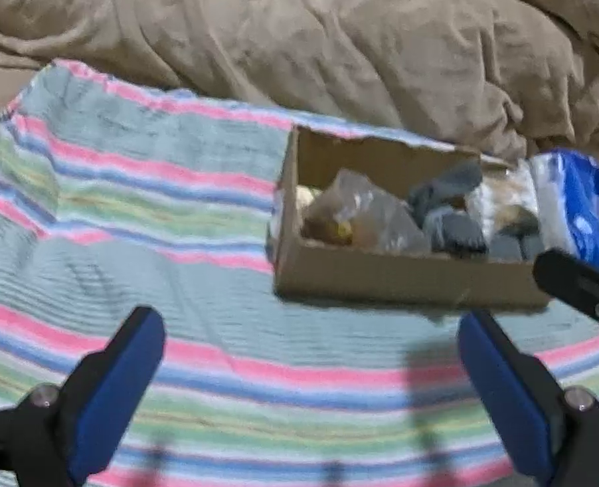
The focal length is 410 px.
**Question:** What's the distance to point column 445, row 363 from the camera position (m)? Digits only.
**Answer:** 0.276

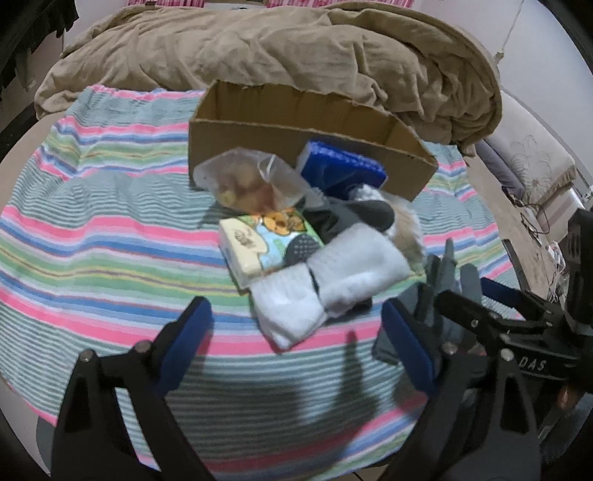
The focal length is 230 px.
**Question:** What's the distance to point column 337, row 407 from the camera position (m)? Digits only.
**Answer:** 0.123

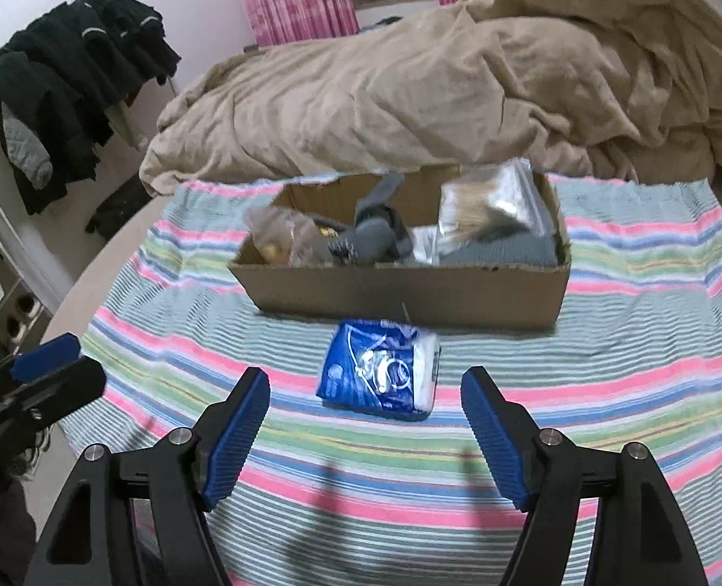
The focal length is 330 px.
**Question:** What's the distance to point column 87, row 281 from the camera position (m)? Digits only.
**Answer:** 0.487

